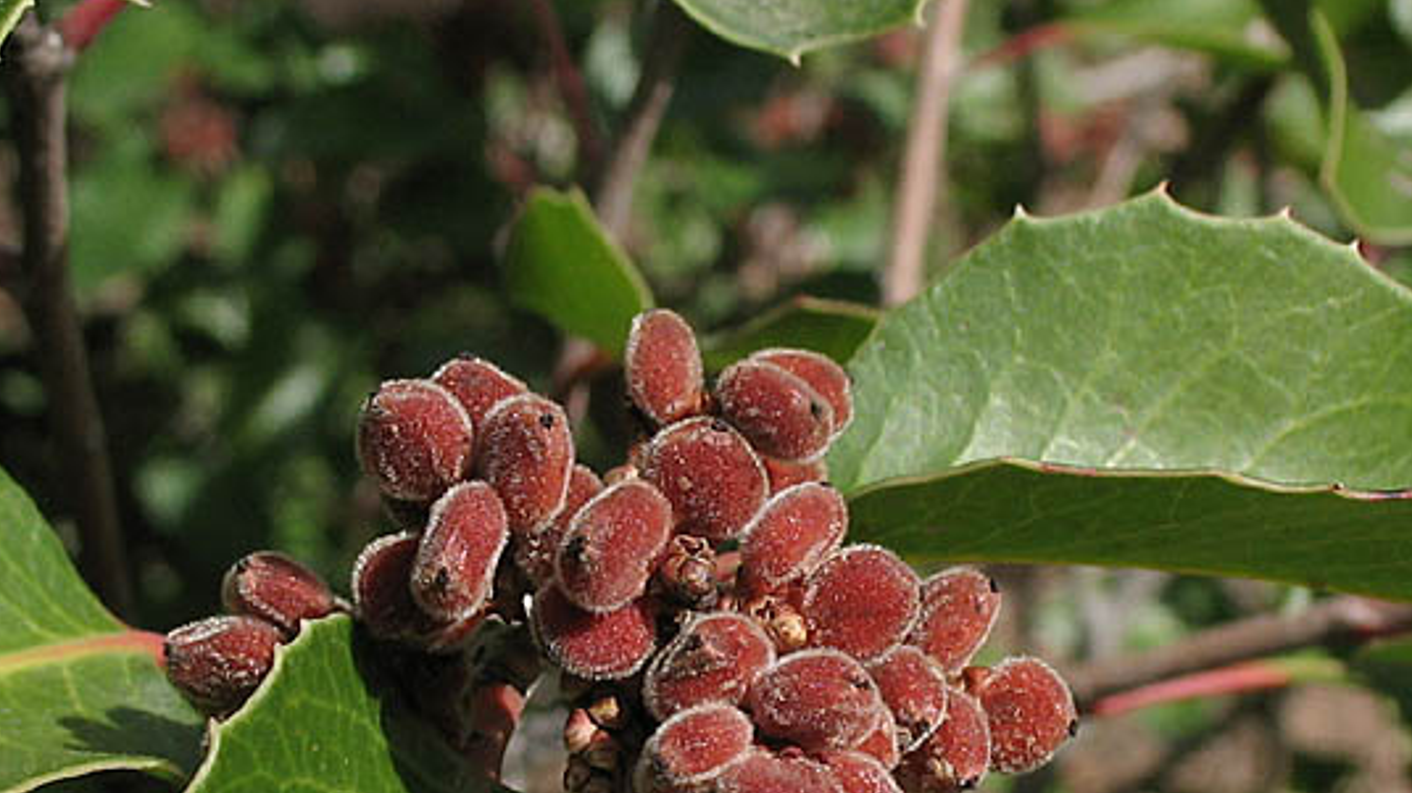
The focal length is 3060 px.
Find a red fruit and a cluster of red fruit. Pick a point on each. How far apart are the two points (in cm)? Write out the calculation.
Red fruit: at (525, 459), depth: about 15.8 cm
Cluster of red fruit: at (691, 620), depth: about 15.8 cm
Difference across the image: about 1.2 cm
Depth difference = 15.8 - 15.8 = 0.0 cm
Distance = sqrt(difference across the image^2 + depth difference^2) = sqrt(1.2^2 + 0.0^2) = 1.2 cm
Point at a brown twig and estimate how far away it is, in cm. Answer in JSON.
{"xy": [1234, 654], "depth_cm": 22.2}
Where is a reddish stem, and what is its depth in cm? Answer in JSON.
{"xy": [1194, 688], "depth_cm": 22.6}
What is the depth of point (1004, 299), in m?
0.18
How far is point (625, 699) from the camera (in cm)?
16.1
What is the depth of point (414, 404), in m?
0.16
